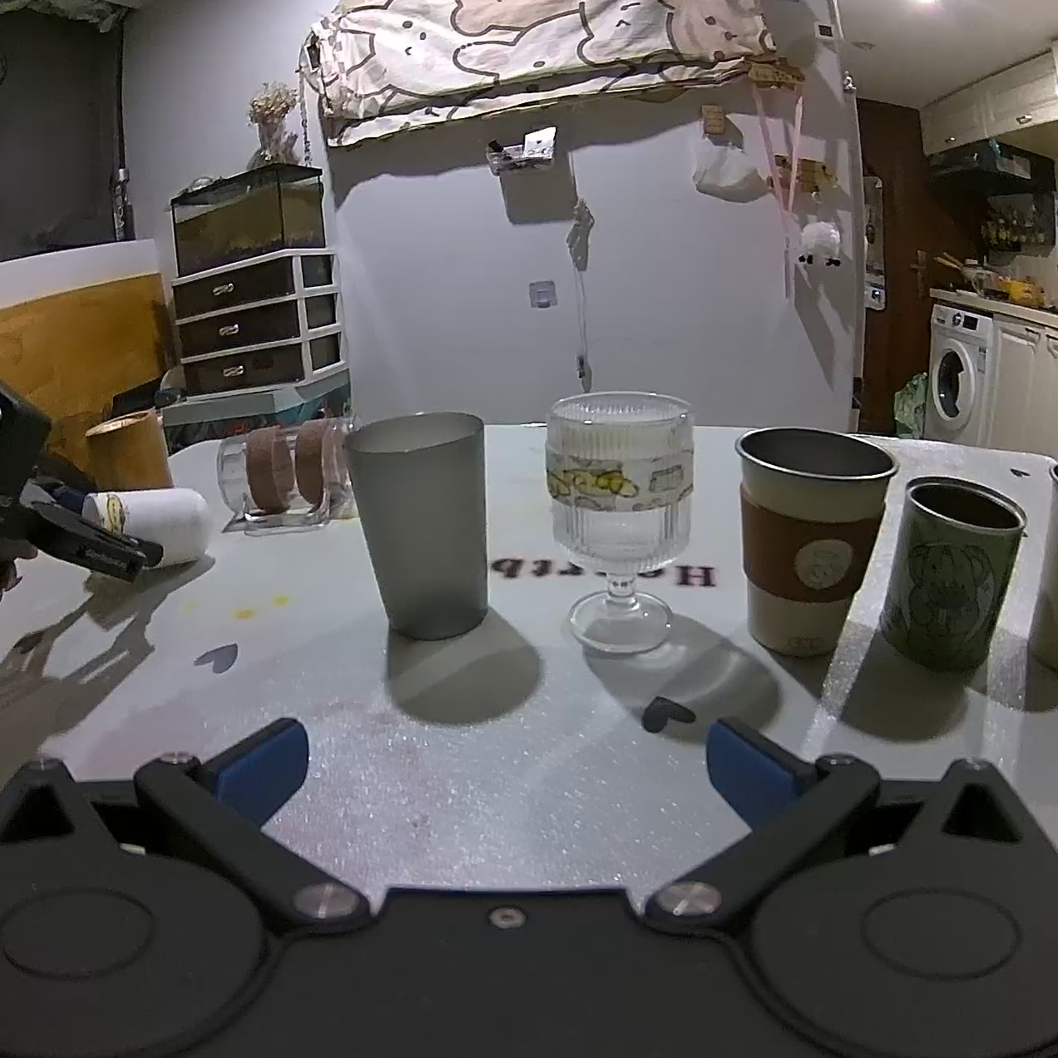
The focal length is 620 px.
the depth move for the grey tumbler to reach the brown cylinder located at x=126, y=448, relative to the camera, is farther
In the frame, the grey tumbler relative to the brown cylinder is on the right.
